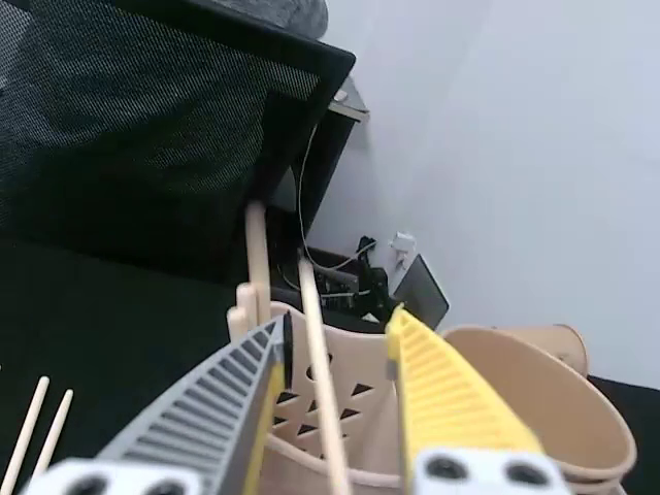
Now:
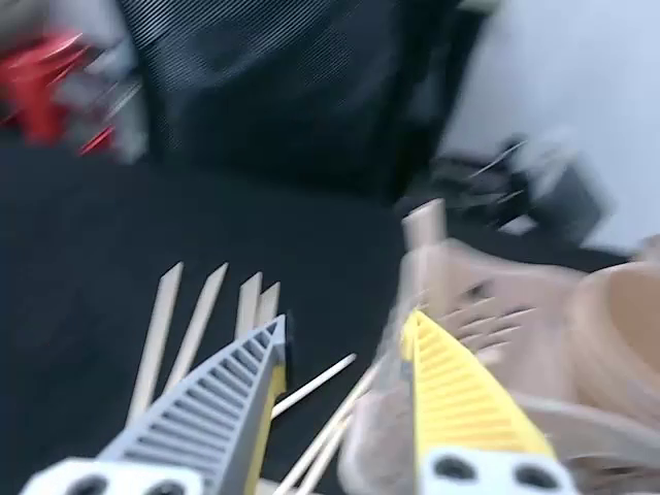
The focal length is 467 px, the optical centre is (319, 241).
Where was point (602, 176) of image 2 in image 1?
[446, 276]
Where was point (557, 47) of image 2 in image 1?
[407, 161]
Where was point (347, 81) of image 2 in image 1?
[212, 158]
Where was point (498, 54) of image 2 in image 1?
[358, 160]
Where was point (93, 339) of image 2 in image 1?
out of view
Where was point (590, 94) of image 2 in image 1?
[434, 203]
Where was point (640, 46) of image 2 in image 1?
[474, 166]
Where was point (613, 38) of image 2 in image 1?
[452, 157]
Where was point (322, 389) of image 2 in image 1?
out of view
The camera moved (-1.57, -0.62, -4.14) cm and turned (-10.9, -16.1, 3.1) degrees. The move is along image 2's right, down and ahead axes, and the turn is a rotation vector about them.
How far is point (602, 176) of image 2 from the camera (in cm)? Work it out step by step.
In image 1: (446, 276)
Lens distortion: small
Corrected for the turn = (446, 276) rotated by (10.9, 16.1, -3.1) degrees = (604, 173)
Parallax in y = 173 - 176 = -3 px, too small to triangulate
Depth ~ 129.1 cm
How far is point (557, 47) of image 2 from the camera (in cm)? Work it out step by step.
In image 1: (407, 161)
Lens distortion: small
Corrected for the turn = (407, 161) rotated by (10.9, 16.1, -3.1) degrees = (557, 42)
Parallax in y = 42 - 47 = -5 px, too small to triangulate
Depth ~ 152.1 cm
